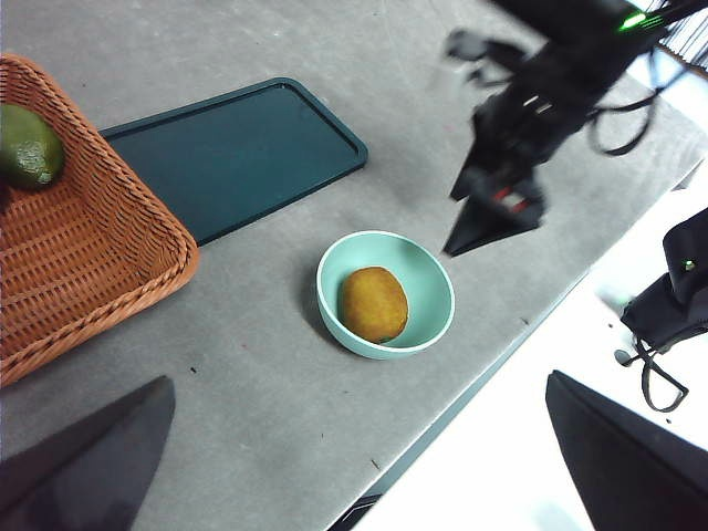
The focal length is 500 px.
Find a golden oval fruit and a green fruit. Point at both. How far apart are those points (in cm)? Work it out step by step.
Golden oval fruit: at (373, 304), depth: about 42.0 cm
Green fruit: at (28, 147), depth: about 40.3 cm
Difference in the image plane: about 30.4 cm
Depth difference = 42.0 - 40.3 = 1.7 cm
Distance = sqrt(difference in the image plane^2 + depth difference^2) = sqrt(30.4^2 + 1.7^2) = 30.4 cm
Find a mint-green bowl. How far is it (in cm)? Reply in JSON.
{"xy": [434, 269], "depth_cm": 45.2}
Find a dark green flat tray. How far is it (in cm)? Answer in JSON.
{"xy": [235, 153], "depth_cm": 53.7}
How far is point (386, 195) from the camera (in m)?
0.568
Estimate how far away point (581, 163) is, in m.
0.709
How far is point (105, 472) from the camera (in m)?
0.095
